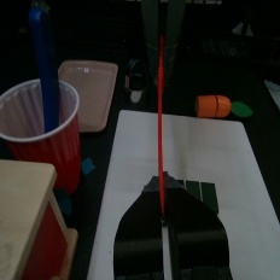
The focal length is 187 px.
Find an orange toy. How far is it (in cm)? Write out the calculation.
Location: (214, 105)
Opposite edges: (196, 106), (231, 106)
Size in the image = 231 − 196 = 35 px
Physical size ≈ 8.0 cm
Distance from the camera = focal length × physical size / size in the image = 187 × 8.0 / 35 = 42.7 cm
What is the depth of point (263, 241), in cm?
26.1
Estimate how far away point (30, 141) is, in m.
0.198
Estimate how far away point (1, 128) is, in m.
0.216
